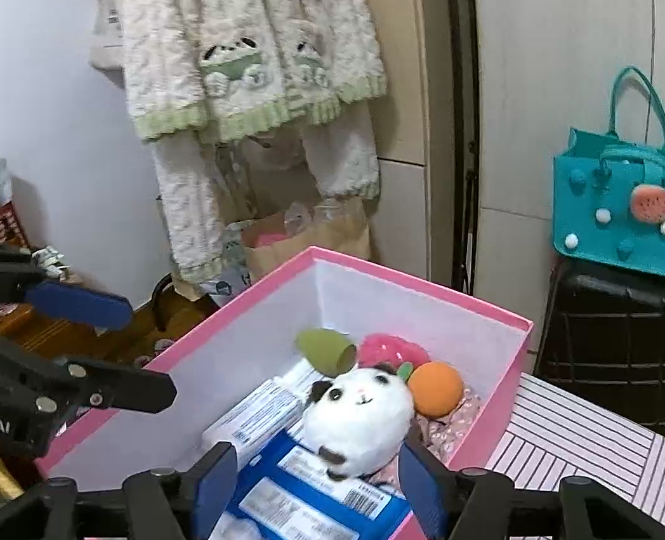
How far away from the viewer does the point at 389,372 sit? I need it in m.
0.314 m.
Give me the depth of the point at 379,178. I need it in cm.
128.5 cm.
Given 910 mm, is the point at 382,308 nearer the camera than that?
Yes.
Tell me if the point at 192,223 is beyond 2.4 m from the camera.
No.
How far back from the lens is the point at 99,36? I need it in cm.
112.3 cm.
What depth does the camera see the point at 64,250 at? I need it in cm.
127.1 cm.
